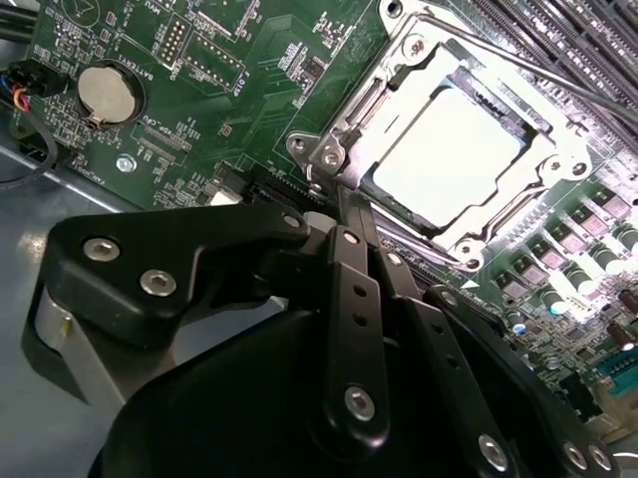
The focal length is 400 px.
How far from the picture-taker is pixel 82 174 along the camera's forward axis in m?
0.162

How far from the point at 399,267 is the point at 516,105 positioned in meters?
0.073

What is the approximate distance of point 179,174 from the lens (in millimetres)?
161

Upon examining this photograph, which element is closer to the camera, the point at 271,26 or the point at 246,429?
the point at 246,429

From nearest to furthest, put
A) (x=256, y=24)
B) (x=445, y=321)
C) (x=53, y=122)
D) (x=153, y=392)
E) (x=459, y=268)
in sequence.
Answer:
(x=153, y=392), (x=445, y=321), (x=256, y=24), (x=53, y=122), (x=459, y=268)

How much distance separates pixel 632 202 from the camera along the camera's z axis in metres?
0.162

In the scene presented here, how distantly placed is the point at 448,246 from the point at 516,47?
7.8 cm

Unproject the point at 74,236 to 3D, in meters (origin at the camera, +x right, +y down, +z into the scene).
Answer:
(-0.046, 0.000, 0.075)

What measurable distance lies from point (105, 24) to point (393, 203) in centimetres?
12.1

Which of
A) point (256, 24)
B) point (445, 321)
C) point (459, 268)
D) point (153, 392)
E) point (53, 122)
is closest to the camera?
point (153, 392)

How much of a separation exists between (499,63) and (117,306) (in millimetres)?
136

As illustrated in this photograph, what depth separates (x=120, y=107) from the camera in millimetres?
141

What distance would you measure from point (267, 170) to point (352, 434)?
0.379 feet

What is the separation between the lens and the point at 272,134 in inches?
5.94

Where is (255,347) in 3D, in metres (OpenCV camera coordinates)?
(-0.012, 0.022, 0.077)

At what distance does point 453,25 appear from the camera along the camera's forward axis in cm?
12.7

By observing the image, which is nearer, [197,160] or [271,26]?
[271,26]

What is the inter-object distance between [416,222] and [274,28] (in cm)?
9.1

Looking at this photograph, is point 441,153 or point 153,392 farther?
point 441,153

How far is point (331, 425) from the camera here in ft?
0.199

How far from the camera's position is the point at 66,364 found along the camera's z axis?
0.249 feet

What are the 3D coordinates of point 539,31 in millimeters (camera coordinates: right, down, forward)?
(72, -67, 127)

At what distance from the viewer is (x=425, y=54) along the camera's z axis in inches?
5.08
